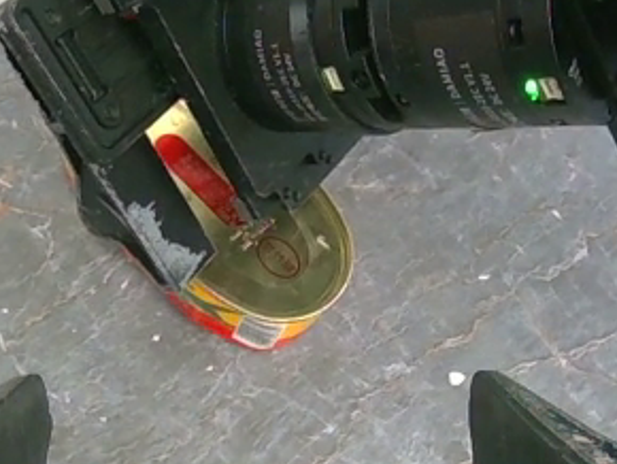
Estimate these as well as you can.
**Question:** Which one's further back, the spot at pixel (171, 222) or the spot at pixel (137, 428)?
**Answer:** The spot at pixel (137, 428).

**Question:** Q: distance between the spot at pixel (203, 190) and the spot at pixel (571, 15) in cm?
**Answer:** 16.3 centimetres.

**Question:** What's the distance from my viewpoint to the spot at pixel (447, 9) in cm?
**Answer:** 18.4 centimetres.

